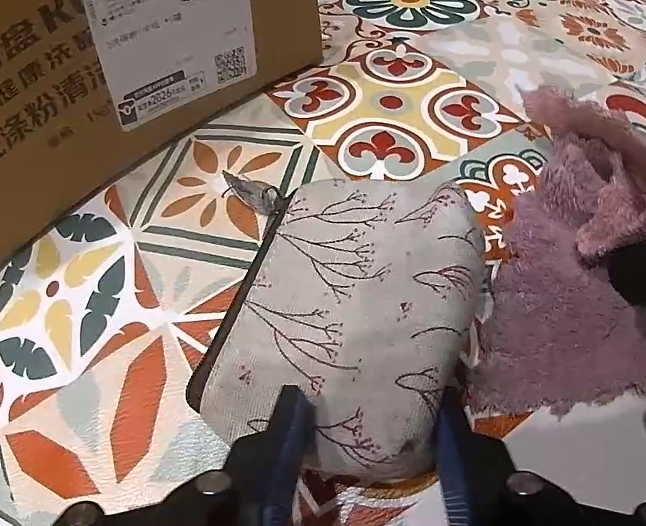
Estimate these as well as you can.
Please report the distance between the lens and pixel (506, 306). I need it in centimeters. 12.9 cm.
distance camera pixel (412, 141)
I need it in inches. 7.5 in.
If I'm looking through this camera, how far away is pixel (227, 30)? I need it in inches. 7.3 in.
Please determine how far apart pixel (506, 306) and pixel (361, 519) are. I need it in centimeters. 7.7 cm.
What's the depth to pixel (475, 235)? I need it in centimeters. 12.1 cm.
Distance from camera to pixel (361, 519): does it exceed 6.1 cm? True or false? True.
